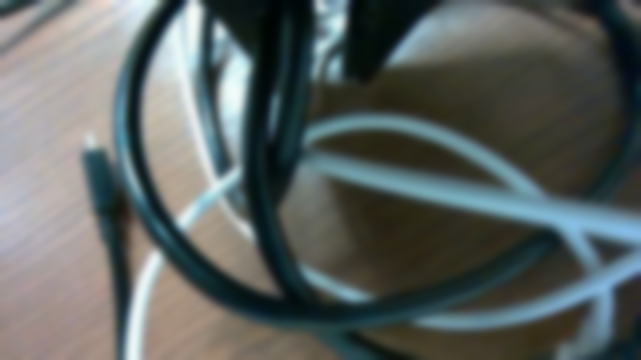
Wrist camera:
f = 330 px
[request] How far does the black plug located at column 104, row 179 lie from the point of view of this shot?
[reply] around 111 mm
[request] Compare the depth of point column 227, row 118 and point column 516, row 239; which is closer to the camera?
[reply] point column 516, row 239
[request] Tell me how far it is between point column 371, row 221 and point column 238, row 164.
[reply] around 46 mm
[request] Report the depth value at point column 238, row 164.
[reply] around 105 mm
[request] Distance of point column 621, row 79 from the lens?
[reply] around 85 mm
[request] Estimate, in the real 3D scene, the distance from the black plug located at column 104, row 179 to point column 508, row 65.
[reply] around 134 mm
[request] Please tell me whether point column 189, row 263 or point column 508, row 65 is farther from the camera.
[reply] point column 508, row 65
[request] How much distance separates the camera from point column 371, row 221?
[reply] around 92 mm
